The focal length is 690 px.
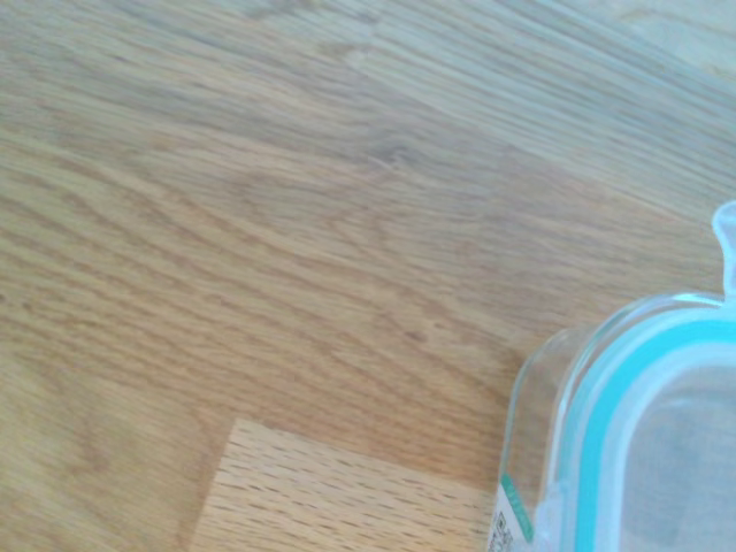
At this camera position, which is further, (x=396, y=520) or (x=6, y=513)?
(x=396, y=520)

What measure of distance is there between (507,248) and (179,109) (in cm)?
10.1

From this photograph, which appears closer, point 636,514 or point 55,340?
point 55,340

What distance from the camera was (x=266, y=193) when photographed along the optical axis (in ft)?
0.611

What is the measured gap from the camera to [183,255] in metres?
0.180

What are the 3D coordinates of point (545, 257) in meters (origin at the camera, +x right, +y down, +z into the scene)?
(0.052, -0.007, 0.213)

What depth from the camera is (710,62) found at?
0.233 meters

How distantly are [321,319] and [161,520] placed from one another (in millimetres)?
66

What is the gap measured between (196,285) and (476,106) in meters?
0.097

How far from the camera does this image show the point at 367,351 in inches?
7.68

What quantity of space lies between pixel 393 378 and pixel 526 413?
39 mm

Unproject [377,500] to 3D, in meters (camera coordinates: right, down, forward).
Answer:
(0.000, 0.062, 0.196)

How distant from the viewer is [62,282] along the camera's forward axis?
0.560 feet

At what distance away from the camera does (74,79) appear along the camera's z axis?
17.2 centimetres

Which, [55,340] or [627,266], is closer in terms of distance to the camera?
[55,340]

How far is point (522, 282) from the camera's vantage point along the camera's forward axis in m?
0.211

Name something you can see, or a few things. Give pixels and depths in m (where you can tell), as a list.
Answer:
- lid (644, 438)
- countertop (289, 229): 0.188 m

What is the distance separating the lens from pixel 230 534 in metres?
0.183
